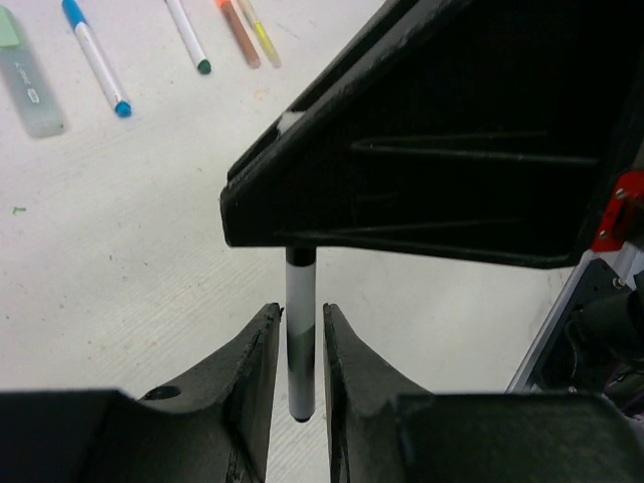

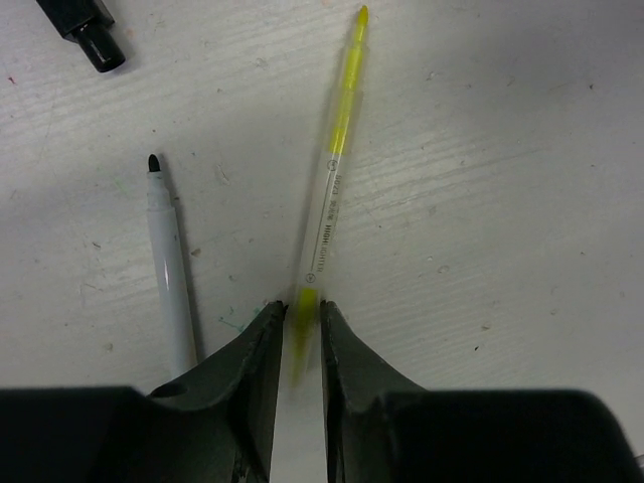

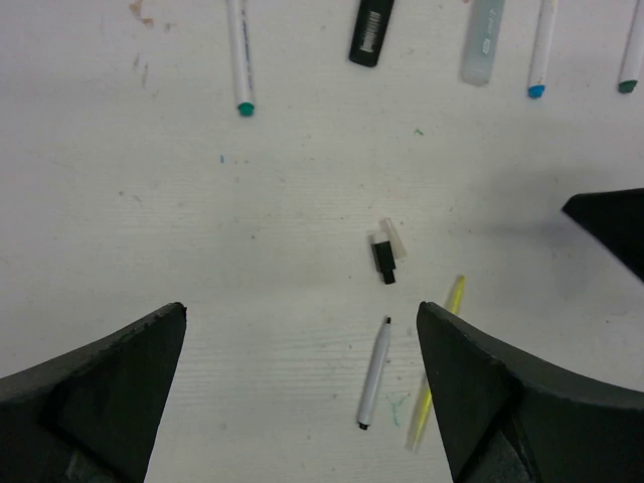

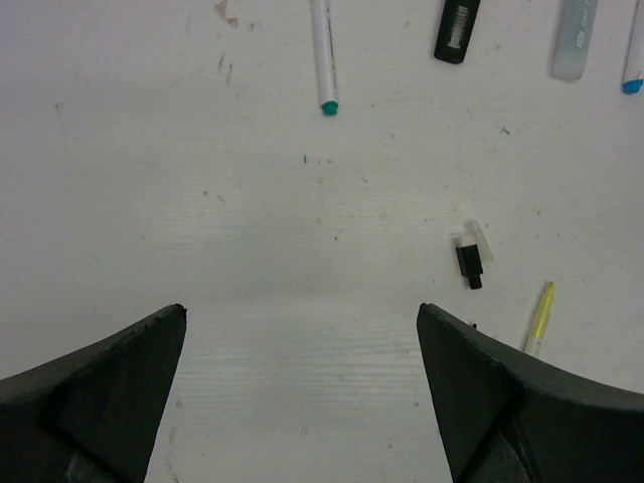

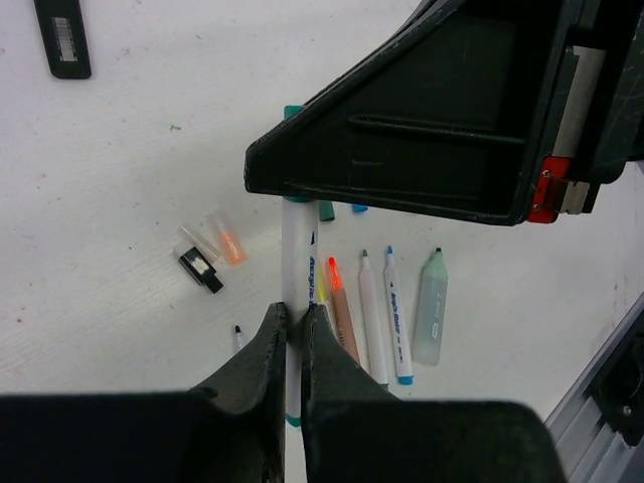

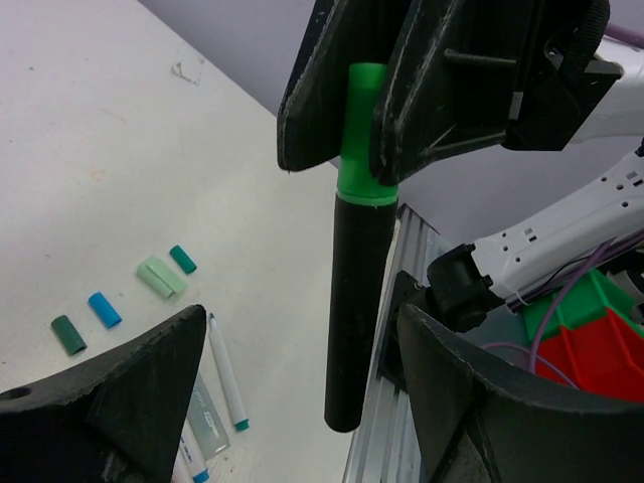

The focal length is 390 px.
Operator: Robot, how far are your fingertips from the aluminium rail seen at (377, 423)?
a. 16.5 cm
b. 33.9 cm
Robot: b
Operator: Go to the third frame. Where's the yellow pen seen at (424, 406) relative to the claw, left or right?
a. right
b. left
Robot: a
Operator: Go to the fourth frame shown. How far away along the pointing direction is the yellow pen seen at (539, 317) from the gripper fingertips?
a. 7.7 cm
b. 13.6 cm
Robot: a
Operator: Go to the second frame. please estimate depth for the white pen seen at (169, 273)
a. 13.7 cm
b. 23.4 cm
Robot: a
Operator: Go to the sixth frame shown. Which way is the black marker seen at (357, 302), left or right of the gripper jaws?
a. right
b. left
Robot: a
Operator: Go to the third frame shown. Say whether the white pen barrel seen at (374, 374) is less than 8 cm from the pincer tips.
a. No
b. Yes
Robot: a
